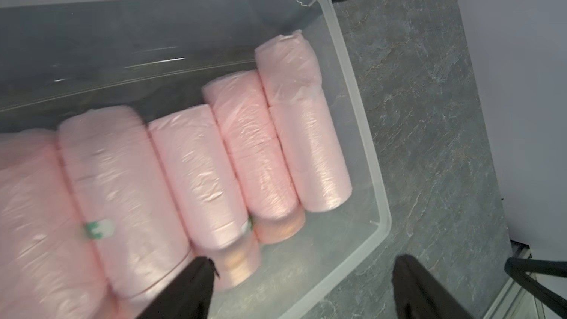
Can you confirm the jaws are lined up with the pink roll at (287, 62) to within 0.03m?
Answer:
No
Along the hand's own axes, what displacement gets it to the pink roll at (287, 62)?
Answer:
Left by 0.008m, up by 0.043m, forward by 0.125m
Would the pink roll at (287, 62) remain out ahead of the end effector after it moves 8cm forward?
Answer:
Yes
